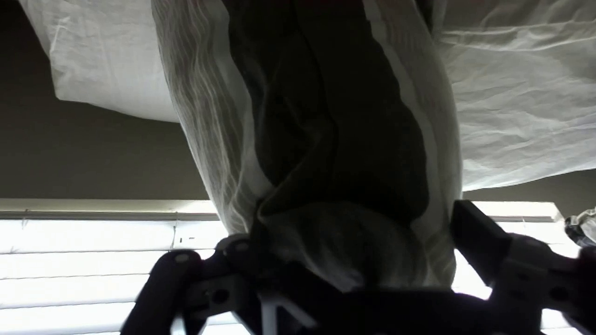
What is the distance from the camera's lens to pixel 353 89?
0.153m

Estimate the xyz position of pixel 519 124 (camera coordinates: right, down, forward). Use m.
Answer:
(0.263, -0.054, 0.408)

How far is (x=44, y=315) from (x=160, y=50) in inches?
20.70

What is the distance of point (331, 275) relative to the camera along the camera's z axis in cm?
12.1

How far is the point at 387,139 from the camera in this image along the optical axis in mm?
143

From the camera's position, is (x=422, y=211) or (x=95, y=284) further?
(x=95, y=284)

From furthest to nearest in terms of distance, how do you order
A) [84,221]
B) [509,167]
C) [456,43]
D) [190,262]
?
[84,221], [509,167], [456,43], [190,262]

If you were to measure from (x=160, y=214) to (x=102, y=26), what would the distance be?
331 millimetres

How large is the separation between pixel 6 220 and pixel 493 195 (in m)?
0.995

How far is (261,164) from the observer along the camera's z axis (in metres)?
0.144

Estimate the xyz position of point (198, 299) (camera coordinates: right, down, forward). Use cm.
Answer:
(-3.3, 4.2, 10.9)

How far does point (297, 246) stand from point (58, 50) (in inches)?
22.13

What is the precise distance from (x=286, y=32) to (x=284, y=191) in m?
0.085

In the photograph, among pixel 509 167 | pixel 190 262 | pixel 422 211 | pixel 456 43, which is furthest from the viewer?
pixel 509 167

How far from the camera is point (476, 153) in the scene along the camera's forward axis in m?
0.444

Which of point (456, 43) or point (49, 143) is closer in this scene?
point (456, 43)

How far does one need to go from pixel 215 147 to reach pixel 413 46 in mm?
123

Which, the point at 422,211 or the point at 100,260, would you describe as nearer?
the point at 422,211

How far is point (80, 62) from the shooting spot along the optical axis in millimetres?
519

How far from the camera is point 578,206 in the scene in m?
0.877

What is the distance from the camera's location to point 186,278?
99 millimetres

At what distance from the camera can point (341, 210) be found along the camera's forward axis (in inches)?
5.08

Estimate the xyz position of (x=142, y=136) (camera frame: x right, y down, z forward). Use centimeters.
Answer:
(-32.4, -6.9, 70.4)
